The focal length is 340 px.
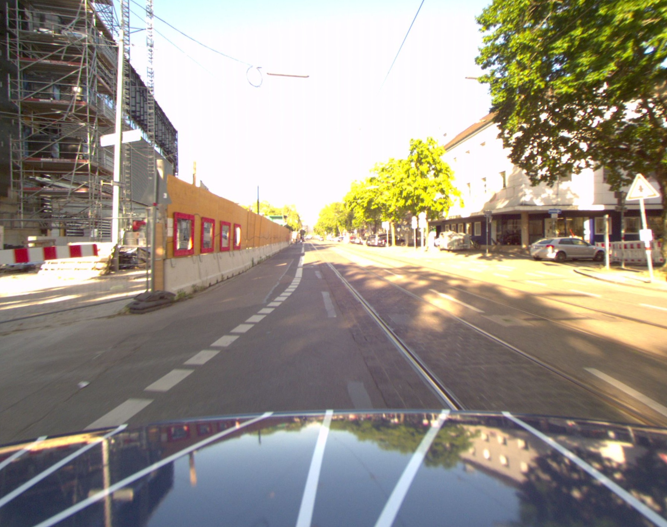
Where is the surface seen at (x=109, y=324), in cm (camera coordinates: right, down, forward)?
(-435, 117, 675)

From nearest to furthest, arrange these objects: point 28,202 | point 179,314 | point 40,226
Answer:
point 179,314
point 28,202
point 40,226

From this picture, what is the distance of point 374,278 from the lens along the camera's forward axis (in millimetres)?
14175

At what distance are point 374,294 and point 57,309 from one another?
7.95m

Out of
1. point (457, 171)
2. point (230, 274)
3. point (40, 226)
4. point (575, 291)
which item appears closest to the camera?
point (575, 291)

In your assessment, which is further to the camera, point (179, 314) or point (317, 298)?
point (317, 298)

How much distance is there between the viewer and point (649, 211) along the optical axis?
77.6 ft

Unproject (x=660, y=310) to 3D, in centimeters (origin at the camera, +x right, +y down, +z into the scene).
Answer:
(767, 108, 824)

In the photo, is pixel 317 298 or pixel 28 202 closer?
pixel 317 298

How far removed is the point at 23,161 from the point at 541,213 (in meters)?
31.8

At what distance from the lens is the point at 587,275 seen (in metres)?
14.1

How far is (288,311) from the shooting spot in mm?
7706

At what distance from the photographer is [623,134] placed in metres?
14.1

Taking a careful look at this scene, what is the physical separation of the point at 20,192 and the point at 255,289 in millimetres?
14993

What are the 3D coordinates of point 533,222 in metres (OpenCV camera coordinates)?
(16.42, -3.45, 28.18)

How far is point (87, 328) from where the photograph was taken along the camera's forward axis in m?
6.52

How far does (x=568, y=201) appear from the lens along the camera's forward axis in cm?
2533

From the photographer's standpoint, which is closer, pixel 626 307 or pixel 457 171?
pixel 626 307

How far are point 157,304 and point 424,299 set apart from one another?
650cm

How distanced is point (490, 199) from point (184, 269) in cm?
2835

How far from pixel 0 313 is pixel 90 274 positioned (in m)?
5.25

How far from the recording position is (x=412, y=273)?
612 inches

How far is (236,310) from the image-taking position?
7848mm
